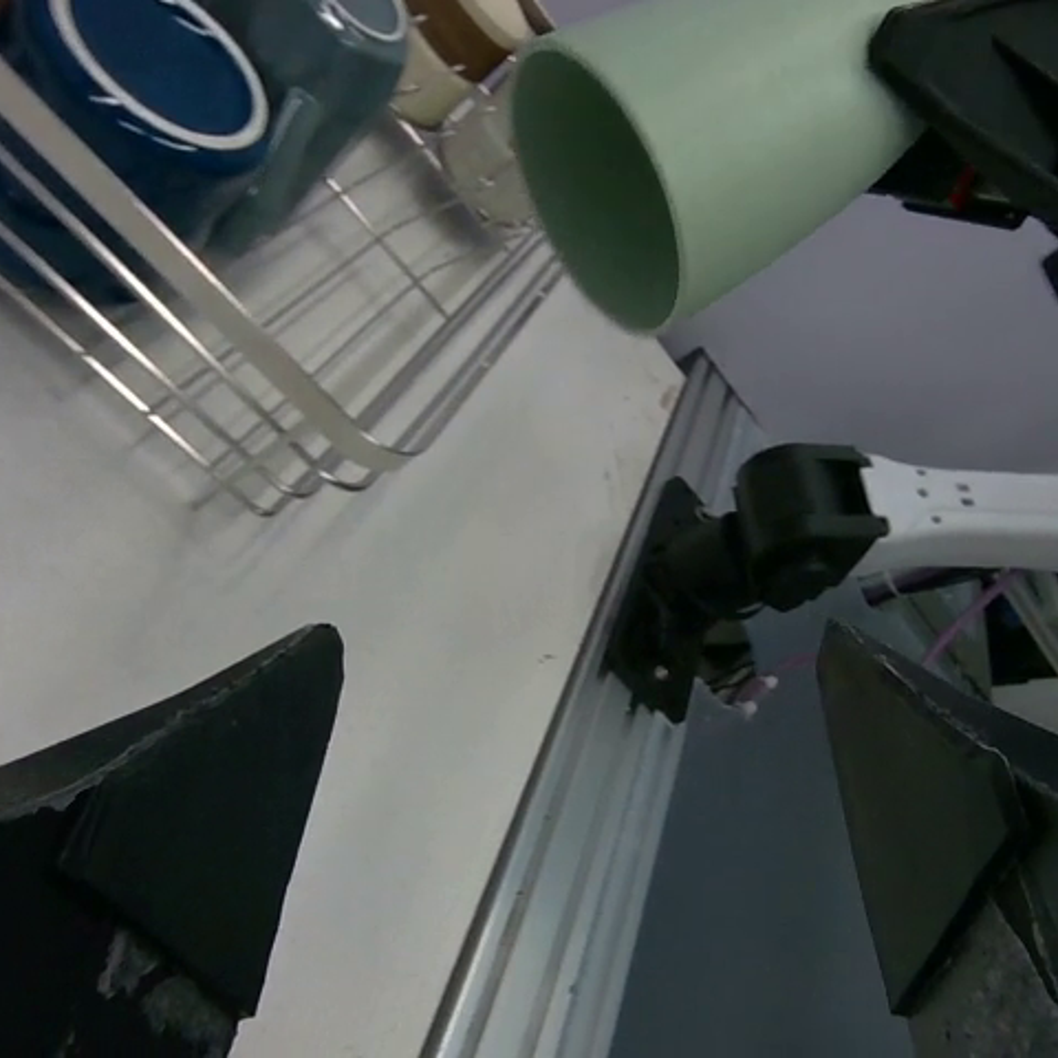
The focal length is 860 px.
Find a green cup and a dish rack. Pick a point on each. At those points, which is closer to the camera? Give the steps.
Green cup: pixel (695, 133), depth ≈ 19.3 cm
Dish rack: pixel (331, 406), depth ≈ 28.2 cm
Comparison: 19.3 < 28.2
Closer: green cup
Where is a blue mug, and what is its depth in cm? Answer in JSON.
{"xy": [179, 122], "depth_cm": 27.7}
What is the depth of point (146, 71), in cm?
27.5
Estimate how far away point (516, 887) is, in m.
0.406
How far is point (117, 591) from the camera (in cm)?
31.5
